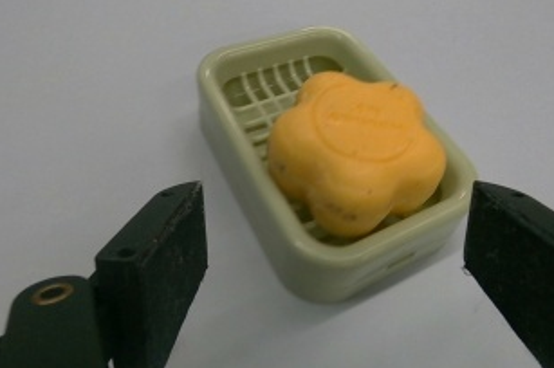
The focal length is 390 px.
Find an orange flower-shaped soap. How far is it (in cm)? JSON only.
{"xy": [354, 152], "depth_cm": 13.9}
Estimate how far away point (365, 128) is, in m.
0.145
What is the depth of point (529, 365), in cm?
14.6
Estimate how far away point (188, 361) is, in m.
0.136
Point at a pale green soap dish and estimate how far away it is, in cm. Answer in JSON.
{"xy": [309, 260], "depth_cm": 13.1}
